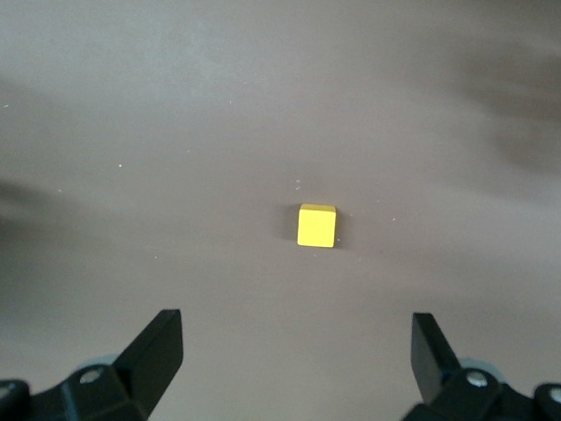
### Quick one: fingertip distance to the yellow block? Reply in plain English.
Estimated at 37.1 cm.

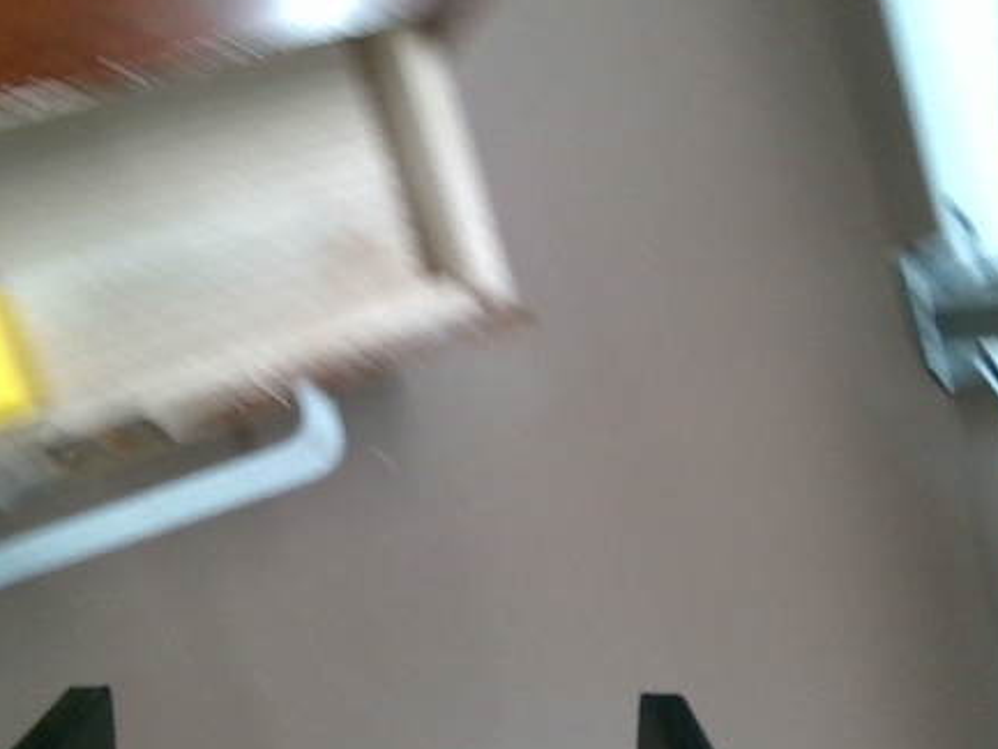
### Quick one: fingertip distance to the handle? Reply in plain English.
Estimated at 20.9 cm.

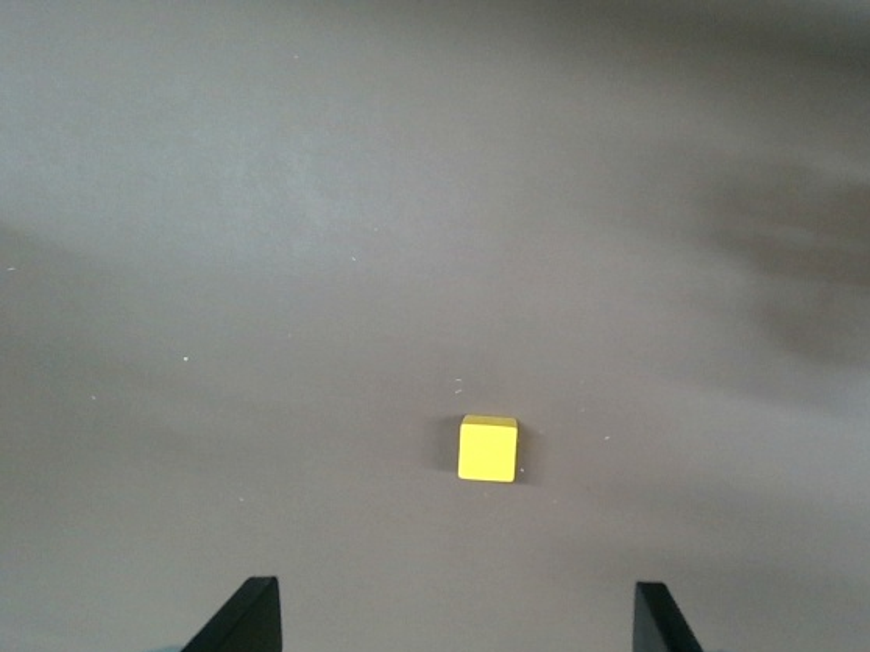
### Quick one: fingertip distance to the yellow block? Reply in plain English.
Estimated at 36.9 cm.

